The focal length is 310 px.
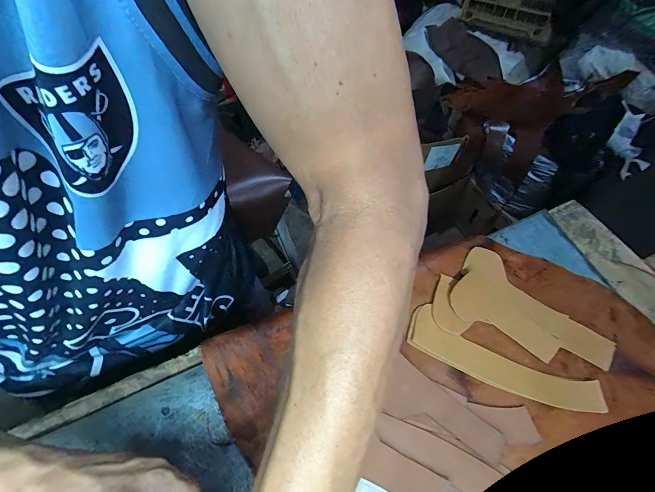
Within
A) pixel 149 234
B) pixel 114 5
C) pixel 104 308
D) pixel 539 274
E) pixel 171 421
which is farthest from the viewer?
pixel 539 274

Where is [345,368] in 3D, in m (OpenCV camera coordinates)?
(0.008, 0.056, 0.143)

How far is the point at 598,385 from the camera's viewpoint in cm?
34.7

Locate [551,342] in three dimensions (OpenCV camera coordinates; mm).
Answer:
(265, 114, 368)

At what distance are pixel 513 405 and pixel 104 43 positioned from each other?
1.463 feet

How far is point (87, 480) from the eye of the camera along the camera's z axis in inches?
8.43

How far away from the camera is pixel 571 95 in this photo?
109.1 cm

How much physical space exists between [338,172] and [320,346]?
0.276 feet

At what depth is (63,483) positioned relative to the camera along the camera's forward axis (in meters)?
0.211

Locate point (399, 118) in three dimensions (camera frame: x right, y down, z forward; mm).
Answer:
(35, -62, 150)

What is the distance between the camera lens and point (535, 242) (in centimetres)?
43.6

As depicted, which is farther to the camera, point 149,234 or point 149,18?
point 149,234

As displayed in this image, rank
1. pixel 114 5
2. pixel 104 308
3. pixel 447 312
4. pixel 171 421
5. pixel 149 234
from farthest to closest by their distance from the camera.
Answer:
pixel 447 312 → pixel 171 421 → pixel 104 308 → pixel 149 234 → pixel 114 5

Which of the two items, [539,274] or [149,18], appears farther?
[539,274]

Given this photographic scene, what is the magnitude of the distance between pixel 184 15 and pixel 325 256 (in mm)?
124

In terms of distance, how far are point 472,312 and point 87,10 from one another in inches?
16.14

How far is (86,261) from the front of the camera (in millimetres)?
206

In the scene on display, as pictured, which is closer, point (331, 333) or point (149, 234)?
point (331, 333)

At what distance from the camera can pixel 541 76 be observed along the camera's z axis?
1200 millimetres

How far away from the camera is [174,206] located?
0.220 meters

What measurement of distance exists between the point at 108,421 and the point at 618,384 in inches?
21.41

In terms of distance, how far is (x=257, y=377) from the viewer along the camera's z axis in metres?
0.331

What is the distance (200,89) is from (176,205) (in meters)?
0.082
